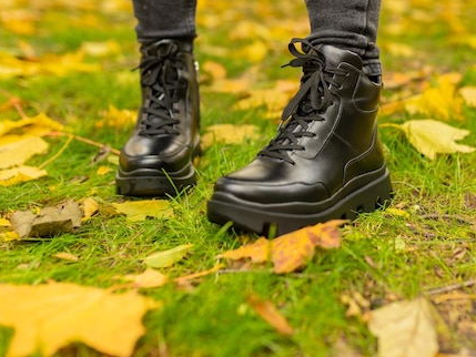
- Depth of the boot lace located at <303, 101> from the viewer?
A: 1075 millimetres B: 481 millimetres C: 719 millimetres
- A
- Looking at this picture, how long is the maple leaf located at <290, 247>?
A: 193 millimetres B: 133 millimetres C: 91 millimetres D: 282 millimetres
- B
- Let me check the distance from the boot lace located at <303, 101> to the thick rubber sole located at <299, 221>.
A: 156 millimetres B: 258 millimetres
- A
